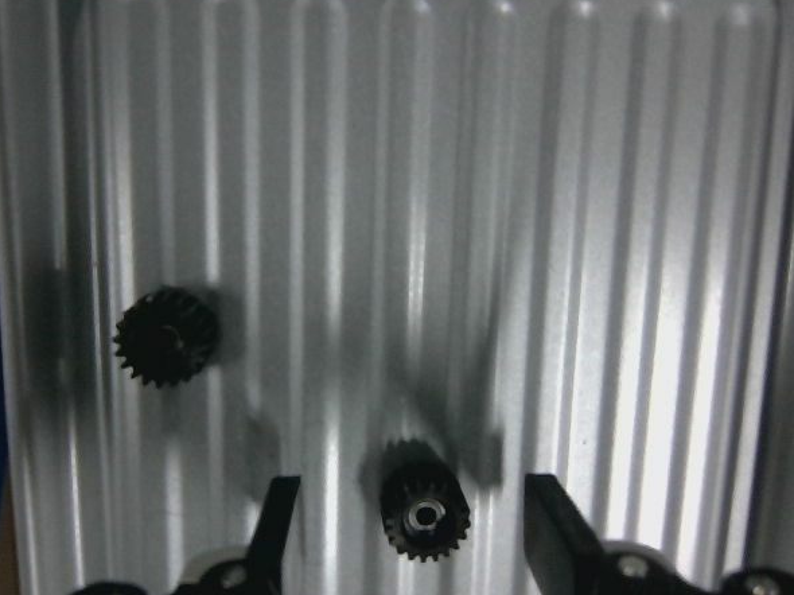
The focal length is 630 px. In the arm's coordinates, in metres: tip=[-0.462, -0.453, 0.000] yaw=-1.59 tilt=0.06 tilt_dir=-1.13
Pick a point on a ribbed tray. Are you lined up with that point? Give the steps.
Ribbed tray: at (687, 160)
Where the gripper would land: (412, 508)
Offset right in the picture ≈ 0.069 m
Offset up in the picture ≈ 0.086 m
Picture right, in the arm's axes = (cos(yaw), sin(yaw)) = (cos(-1.59), sin(-1.59)) = (-0.019, -1.000)
Picture up, in the arm's axes = (-sin(yaw), cos(yaw)) = (1.000, -0.019)
Move = offset right × picture right + offset up × picture up = 0.069 × (-0.019, -1.000) + 0.086 × (1.000, -0.019) = (0.085, -0.071) m
Goal = tip + move = (-0.462, -0.453) + (0.085, -0.071) = (-0.377, -0.524) m
Distance to move = √(0.085² + (-0.071)²) = 0.111 m
Lined up (within 0.02 m)? 0.111 ≥ 0.02, so no
